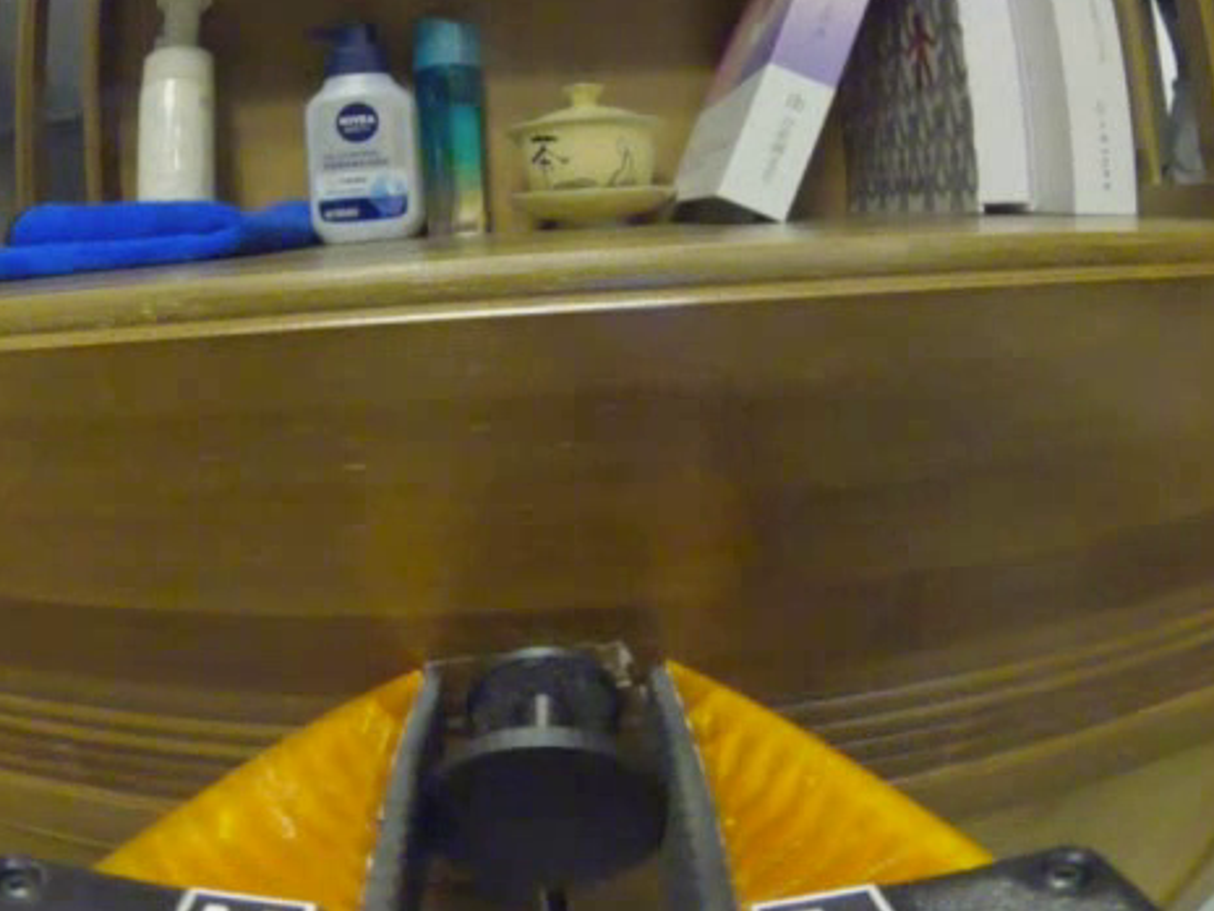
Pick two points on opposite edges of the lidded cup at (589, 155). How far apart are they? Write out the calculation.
Actual size ~ 7.0 cm
Edges: (520, 160), (658, 151)
Apparent size = sqrt((658 - 520)**2 + (160 - 151)**2) = 138 px
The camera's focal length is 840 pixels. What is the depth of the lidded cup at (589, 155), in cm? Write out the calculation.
Depth = focal length * actual size / apparent size = 840 * 7.0 / 138 = 42.6 cm
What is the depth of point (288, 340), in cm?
13.5
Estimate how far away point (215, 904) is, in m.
0.06
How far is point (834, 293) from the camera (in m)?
0.14
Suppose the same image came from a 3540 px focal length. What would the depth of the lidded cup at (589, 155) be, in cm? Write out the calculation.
Depth = focal length * actual size / apparent size = 3540 * 7.0 / 138 = 179.6 cm
